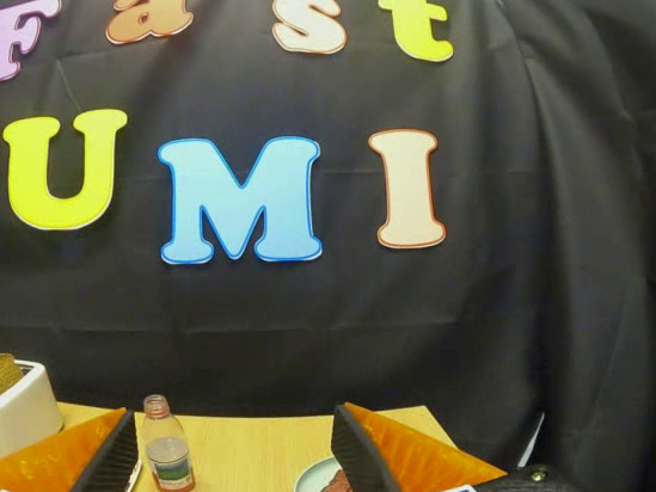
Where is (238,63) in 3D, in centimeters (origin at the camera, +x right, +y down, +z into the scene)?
(-18.2, -48.1, 78.1)

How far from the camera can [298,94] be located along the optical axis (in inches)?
31.70

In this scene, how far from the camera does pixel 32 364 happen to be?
1.644 ft

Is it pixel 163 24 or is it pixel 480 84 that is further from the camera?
pixel 480 84

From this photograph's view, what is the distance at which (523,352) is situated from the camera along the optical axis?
2.712 feet

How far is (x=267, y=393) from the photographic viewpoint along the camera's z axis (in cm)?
79.5

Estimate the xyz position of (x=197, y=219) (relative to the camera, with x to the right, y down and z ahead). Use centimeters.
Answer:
(-26.8, -6.5, 76.3)

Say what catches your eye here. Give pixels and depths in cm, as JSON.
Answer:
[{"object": "light wooden desk", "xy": [241, 483], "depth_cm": 48.7}]

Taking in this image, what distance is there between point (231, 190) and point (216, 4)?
57.9 cm

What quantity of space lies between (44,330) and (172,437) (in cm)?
55.2

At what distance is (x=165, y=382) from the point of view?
75.5 centimetres

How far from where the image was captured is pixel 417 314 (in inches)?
33.07

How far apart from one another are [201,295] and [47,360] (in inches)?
17.39

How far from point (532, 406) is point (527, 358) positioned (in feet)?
0.514

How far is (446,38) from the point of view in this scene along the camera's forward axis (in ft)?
2.892

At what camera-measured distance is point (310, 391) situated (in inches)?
31.81

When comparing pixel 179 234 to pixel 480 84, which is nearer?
pixel 179 234
